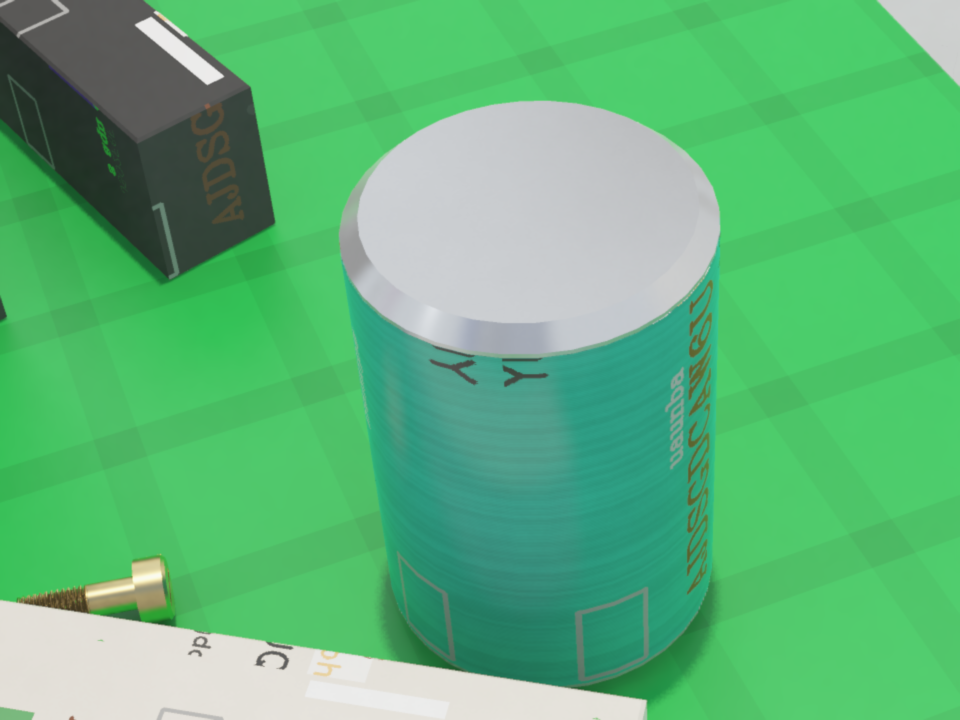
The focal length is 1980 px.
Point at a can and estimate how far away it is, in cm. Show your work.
Pixel: (539, 385)
Opposite edges: (362, 394), (715, 394)
Span in the image = 715 - 362 = 353 px
Real span ≈ 7.1 cm
Depth = focal length · real span / span in the image = 1980 · 7.1 / 353 = 39.8 cm
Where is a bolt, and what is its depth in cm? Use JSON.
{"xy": [119, 594], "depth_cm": 44.9}
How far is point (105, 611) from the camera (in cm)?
45.0
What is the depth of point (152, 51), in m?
0.53
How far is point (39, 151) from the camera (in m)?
0.58
